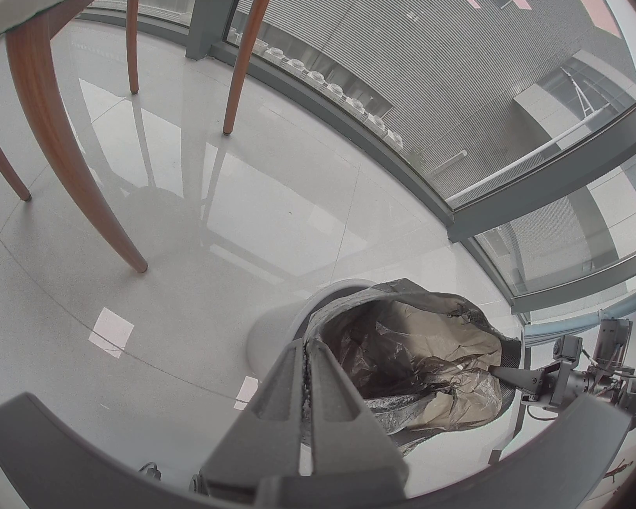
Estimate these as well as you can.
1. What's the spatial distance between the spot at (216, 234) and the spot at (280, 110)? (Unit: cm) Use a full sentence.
In the real scene, the spot at (216, 234) and the spot at (280, 110) are separated by 47.1 centimeters, point to point.
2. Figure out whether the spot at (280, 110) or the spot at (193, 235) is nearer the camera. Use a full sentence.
Of the spot at (280, 110) and the spot at (193, 235), the one nearer the lens is the spot at (193, 235).
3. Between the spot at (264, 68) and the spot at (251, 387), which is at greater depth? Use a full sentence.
In this photo, of the spot at (264, 68) and the spot at (251, 387), the more distant one is the spot at (264, 68).
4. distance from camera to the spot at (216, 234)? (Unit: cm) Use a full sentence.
The camera is separated from the spot at (216, 234) by 38.0 centimeters.
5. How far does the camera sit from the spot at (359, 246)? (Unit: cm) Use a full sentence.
The picture puts the spot at (359, 246) at a depth of 58.4 centimeters.
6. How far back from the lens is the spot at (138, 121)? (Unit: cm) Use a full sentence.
Looking through the camera, the spot at (138, 121) is about 31.1 centimeters away.
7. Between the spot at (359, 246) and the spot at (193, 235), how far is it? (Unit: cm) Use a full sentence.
A straight line from the spot at (193, 235) to the spot at (359, 246) would be 43.0 centimeters long.
